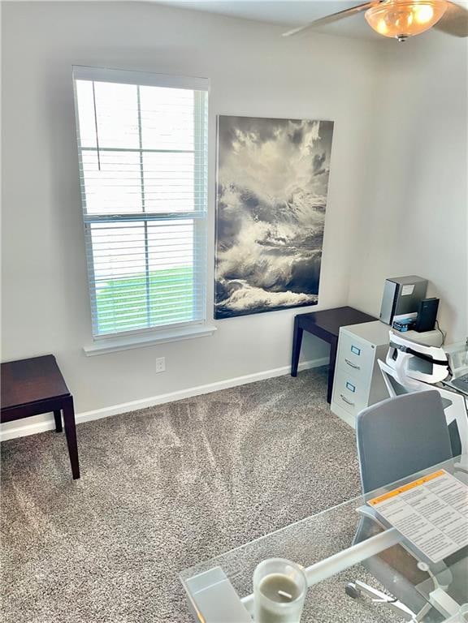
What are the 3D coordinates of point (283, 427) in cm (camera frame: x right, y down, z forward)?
(33, 76, 288)

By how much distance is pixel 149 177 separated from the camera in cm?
259

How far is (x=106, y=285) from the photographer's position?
266cm

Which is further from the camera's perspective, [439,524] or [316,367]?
[316,367]

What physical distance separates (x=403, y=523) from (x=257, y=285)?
204cm

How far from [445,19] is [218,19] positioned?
4.50 ft

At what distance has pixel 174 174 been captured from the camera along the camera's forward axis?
2.66 m

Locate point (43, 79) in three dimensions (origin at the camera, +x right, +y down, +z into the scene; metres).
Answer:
(-0.96, -1.17, 2.21)

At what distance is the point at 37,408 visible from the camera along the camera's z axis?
7.14ft

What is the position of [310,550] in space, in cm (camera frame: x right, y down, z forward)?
(23, 72, 131)

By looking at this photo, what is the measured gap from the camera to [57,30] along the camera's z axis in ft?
7.13

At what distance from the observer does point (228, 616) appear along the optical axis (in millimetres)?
1078

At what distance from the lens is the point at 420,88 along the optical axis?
113 inches

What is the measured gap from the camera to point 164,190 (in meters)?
2.66

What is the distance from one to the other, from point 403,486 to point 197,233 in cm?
195

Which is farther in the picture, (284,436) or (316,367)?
(316,367)

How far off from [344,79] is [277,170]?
0.81 meters

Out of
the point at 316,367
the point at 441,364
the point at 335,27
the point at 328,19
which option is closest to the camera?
the point at 328,19

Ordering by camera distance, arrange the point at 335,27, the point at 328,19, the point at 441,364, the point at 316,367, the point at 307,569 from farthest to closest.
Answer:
1. the point at 316,367
2. the point at 335,27
3. the point at 441,364
4. the point at 328,19
5. the point at 307,569

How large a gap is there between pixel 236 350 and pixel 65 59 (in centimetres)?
208

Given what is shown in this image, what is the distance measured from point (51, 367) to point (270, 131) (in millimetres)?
1993

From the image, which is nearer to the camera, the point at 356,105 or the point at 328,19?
the point at 328,19

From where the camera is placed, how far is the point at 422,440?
5.29 ft
